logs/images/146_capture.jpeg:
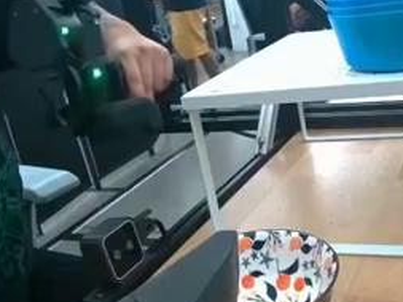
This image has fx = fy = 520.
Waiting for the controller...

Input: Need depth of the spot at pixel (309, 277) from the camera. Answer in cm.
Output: 37.2 centimetres.
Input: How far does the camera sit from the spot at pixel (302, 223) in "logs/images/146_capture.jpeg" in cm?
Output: 54.9 centimetres.
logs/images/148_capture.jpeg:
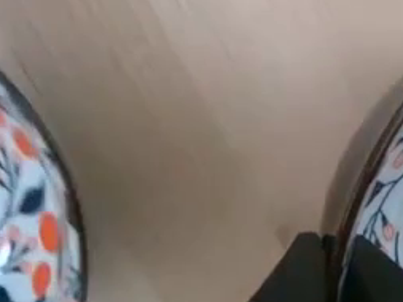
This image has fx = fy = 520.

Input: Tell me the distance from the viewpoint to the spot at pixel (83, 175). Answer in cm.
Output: 19.8 centimetres.
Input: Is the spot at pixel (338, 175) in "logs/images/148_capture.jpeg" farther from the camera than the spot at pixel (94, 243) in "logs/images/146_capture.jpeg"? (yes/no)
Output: No.
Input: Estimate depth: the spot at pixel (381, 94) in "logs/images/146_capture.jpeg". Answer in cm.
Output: 38.4 centimetres.
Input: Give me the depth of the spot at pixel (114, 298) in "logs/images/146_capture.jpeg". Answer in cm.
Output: 46.6 centimetres.
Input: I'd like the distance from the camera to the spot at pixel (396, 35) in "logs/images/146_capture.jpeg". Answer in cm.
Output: 39.4 centimetres.
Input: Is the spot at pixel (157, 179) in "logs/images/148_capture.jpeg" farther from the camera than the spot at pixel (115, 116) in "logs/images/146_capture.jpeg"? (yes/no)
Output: No.
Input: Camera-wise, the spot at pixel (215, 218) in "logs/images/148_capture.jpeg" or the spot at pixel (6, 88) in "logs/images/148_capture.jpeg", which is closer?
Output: The spot at pixel (6, 88) in "logs/images/148_capture.jpeg".
